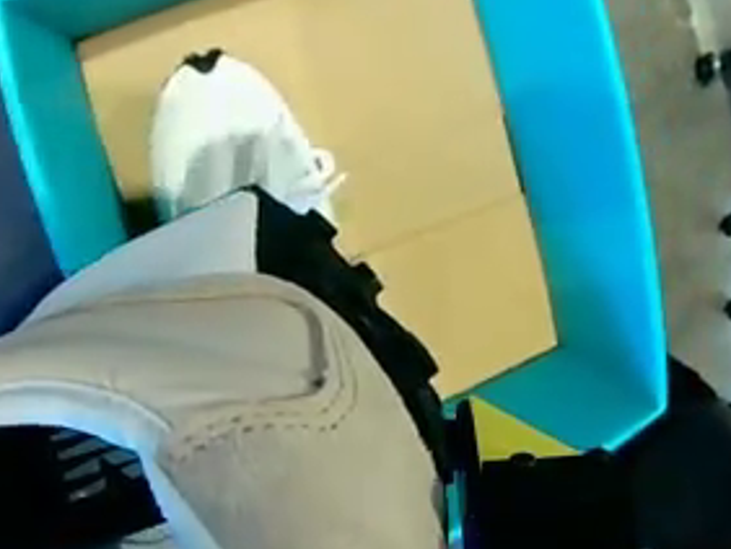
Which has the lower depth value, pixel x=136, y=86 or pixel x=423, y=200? Pixel x=136, y=86
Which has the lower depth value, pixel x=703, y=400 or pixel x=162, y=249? Pixel x=162, y=249
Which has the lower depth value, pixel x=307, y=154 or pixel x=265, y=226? Pixel x=265, y=226
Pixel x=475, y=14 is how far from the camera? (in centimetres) 36.6 cm
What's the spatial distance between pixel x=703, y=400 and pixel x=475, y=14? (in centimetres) 95.0 cm
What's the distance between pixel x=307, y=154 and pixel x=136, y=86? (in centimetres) 13.7 cm
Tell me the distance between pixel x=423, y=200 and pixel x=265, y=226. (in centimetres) 28.1 cm
